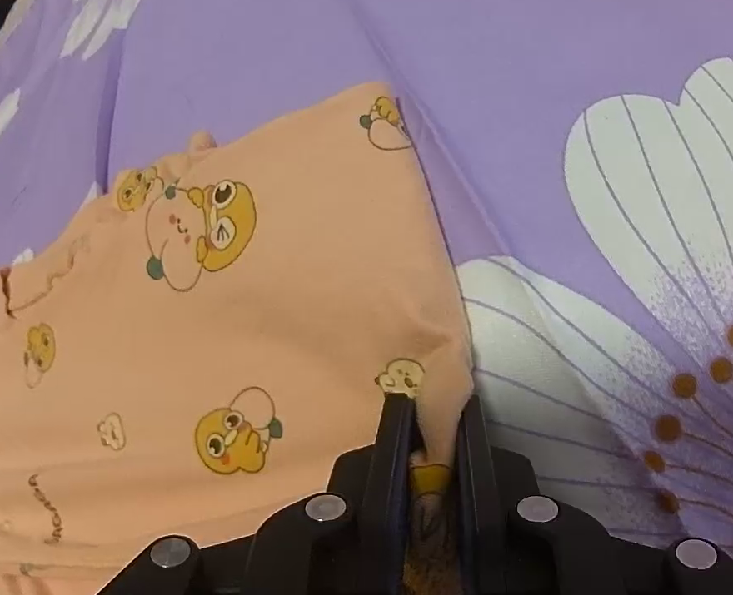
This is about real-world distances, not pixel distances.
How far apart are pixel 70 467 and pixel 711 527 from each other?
0.19m

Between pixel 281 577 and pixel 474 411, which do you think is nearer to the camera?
pixel 281 577

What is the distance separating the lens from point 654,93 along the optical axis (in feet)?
0.43

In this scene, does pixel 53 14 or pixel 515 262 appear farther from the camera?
pixel 53 14

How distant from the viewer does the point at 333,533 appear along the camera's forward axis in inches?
2.89

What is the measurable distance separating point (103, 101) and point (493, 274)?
30.9 cm

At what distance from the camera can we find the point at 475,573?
66mm

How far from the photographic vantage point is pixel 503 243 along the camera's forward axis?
5.12 inches

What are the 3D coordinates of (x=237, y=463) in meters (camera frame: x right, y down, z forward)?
(-0.035, 0.043, 0.128)

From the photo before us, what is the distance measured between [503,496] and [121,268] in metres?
0.16

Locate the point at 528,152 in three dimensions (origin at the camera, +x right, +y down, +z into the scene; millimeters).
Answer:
(47, -43, 141)

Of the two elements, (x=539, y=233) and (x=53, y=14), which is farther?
(x=53, y=14)

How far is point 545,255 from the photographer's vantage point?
12.4 cm

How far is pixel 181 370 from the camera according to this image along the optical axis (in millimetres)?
149

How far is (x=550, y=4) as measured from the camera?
17.1 centimetres

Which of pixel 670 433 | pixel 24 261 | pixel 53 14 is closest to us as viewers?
pixel 670 433

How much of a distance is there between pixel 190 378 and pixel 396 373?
6.6 centimetres

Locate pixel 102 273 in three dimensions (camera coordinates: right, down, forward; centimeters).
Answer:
(-10.5, -0.9, 18.4)

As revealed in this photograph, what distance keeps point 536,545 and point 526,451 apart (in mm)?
37

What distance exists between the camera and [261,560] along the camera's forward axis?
2.63 inches

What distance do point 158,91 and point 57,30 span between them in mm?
372

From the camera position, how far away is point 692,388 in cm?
9.4

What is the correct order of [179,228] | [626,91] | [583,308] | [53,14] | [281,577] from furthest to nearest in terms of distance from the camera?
[53,14], [179,228], [626,91], [583,308], [281,577]
